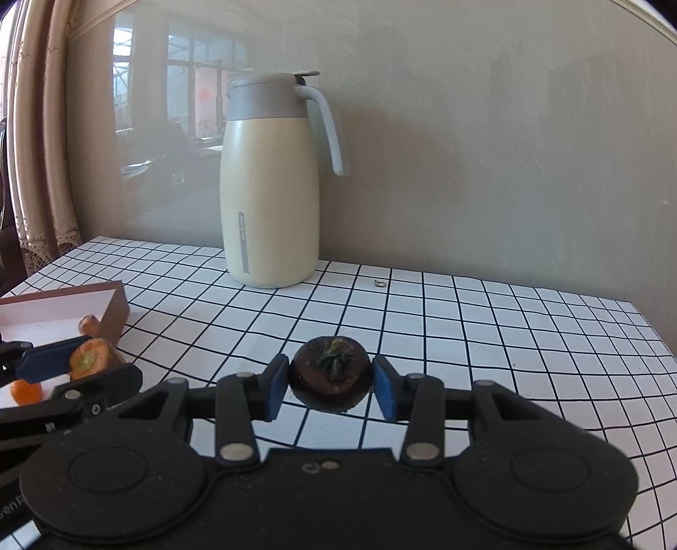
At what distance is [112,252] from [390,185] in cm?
53.0

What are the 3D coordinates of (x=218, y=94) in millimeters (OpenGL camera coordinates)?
(-187, 320, -428)

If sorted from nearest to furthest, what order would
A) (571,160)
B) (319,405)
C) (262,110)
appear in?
(319,405), (262,110), (571,160)

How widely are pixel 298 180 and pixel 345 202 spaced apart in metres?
0.124

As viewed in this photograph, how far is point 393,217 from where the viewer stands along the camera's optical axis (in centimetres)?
46.2

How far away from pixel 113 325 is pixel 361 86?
1.459 ft

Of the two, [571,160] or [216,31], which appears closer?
[571,160]

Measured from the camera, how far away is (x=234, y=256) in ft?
1.305

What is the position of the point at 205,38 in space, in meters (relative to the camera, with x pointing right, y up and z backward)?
(-0.215, 0.425, -0.381)

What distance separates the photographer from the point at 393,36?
1.099 feet

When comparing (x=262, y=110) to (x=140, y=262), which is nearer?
(x=262, y=110)

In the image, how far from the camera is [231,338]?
0.323m

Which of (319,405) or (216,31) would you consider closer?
(319,405)

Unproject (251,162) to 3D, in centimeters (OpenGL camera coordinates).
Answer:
(-9.3, 14.4, -33.6)

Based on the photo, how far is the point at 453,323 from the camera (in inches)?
14.02

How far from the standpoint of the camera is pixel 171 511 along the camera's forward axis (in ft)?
0.120

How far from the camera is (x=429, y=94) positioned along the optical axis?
0.367 metres

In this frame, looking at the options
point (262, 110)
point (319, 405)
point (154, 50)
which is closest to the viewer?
point (319, 405)

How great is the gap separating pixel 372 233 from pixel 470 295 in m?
0.176

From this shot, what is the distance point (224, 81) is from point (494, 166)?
17.40 inches

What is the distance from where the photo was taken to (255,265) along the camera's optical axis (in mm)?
391

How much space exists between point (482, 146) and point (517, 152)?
5.5cm

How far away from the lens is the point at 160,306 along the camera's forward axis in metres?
0.369
